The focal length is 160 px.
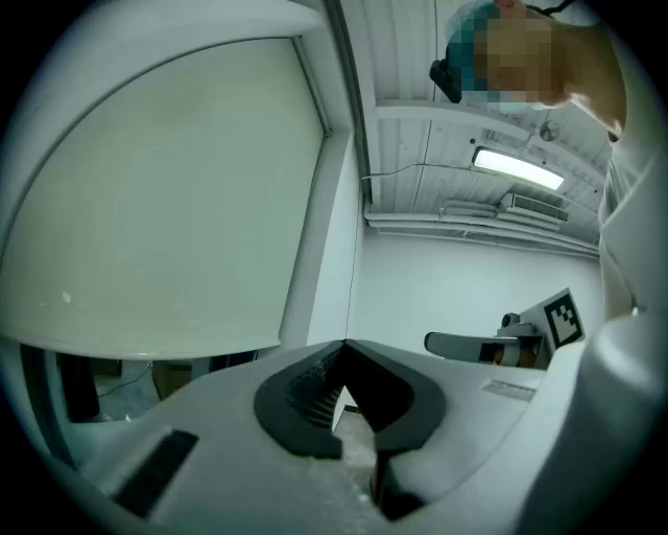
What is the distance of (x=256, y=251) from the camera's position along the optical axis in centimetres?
42.5

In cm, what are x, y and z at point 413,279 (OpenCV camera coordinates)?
(99.5, 16.7, 190.9)

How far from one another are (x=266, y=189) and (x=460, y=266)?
2.33 metres

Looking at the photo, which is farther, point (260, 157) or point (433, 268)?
point (433, 268)

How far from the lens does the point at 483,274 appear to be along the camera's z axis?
1.67m

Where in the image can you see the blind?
(157, 199)

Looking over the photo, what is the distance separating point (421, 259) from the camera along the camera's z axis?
6.447 feet

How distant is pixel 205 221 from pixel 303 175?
0.55 m

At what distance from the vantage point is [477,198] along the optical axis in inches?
60.39

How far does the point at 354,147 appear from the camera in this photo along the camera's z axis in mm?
1168

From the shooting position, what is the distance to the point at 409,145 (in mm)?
1240

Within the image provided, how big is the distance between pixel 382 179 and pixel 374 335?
1.89m

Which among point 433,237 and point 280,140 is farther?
point 433,237

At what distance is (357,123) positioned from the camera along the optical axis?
1103 mm

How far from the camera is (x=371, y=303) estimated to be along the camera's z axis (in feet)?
6.34

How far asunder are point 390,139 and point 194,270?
69.51 inches

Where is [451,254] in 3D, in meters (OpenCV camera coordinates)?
(1.571, -0.167, 1.877)

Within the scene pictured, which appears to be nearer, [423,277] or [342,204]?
[342,204]
